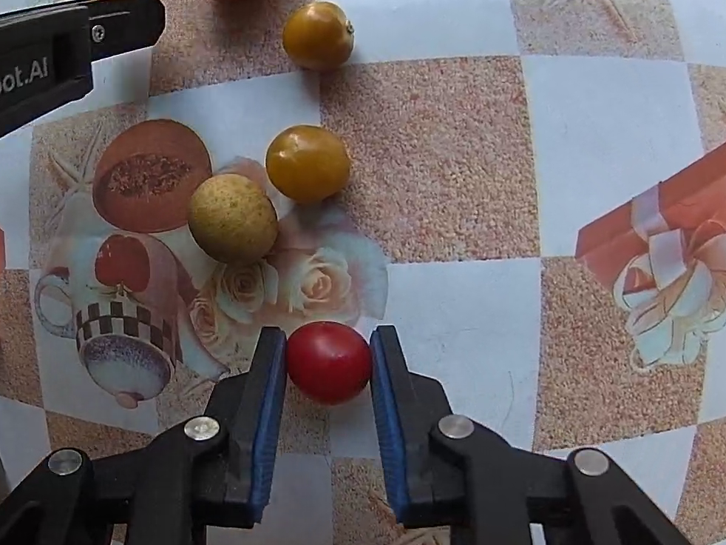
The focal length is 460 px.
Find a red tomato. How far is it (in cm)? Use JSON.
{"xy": [330, 361], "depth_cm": 11.1}
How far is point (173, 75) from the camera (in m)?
0.155
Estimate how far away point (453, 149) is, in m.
0.133
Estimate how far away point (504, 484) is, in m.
0.058
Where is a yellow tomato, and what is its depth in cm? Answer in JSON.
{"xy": [305, 158], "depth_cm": 12.4}
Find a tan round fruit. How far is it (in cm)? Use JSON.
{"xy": [231, 214], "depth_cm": 12.3}
